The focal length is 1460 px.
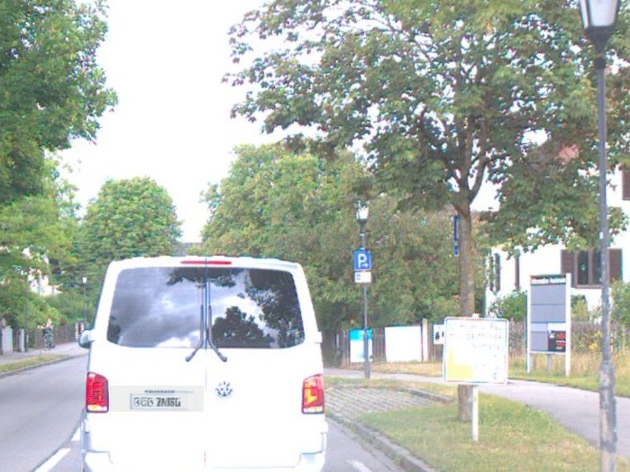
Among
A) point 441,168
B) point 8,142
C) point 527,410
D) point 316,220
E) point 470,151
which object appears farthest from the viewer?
point 316,220

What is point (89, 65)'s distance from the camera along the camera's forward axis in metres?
23.5

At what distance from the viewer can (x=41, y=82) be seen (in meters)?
22.5

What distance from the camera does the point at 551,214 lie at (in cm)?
1824

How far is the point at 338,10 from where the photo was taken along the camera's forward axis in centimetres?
2130

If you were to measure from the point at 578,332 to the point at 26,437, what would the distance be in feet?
82.0

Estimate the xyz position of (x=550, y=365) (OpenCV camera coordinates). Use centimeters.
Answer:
(548, 289, 3428)

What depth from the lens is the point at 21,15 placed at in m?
23.1

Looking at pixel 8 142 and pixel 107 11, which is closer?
pixel 107 11

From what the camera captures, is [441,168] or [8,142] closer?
[441,168]

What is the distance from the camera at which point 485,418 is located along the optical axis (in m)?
20.3

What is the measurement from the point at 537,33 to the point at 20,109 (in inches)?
341

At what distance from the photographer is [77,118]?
22.7 m

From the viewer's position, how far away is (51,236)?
196 ft

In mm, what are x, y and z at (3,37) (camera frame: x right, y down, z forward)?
(-4929, -2990, 22885)

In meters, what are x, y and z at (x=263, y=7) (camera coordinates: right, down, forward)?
(-0.77, -3.20, 21.59)

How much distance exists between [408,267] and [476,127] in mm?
20625

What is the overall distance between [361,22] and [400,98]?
3.98 metres

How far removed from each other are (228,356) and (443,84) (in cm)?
846

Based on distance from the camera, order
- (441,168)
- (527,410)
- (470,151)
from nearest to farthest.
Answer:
(441,168), (470,151), (527,410)

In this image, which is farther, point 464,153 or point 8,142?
point 8,142

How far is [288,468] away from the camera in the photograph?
33.5 ft

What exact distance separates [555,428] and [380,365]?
67.4ft
